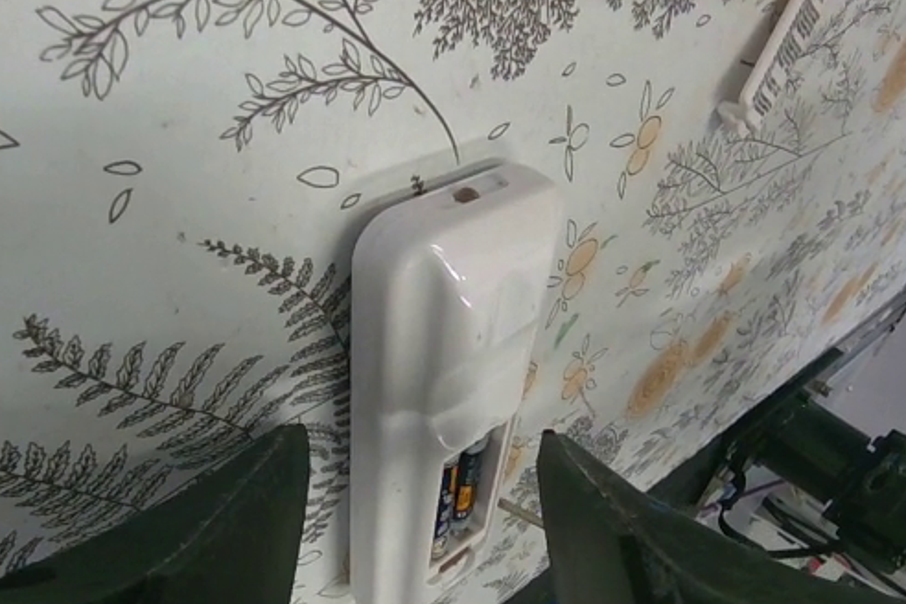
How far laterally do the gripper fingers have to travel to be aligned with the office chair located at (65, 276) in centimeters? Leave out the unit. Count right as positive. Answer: Office chair not visible.
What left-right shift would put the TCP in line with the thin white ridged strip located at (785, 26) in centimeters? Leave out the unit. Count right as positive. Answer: 9.7
